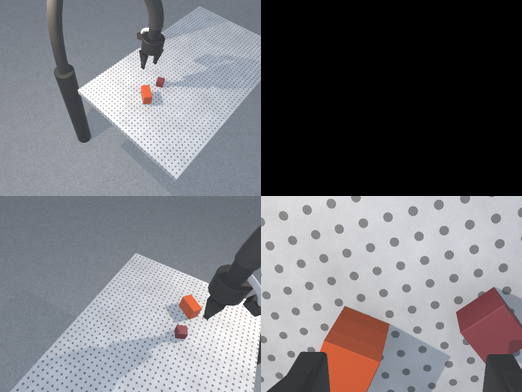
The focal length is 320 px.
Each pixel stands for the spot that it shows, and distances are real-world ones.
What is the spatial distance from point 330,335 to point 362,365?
0.025 meters

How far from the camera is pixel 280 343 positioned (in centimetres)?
24.0

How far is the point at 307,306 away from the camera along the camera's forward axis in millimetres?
226

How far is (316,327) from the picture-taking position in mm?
231

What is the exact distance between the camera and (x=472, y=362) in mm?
229

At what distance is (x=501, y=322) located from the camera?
0.597 feet

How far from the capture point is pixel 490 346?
0.189 meters

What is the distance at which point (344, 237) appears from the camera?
0.205 m

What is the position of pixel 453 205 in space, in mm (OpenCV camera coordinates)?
(38, -54, 190)

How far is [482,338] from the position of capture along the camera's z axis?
187 millimetres

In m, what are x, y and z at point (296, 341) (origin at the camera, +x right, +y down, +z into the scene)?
(-0.070, 0.035, 0.237)

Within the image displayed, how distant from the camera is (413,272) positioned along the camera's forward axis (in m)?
0.209

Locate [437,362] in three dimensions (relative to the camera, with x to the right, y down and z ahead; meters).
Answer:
(0.034, 0.051, 0.232)
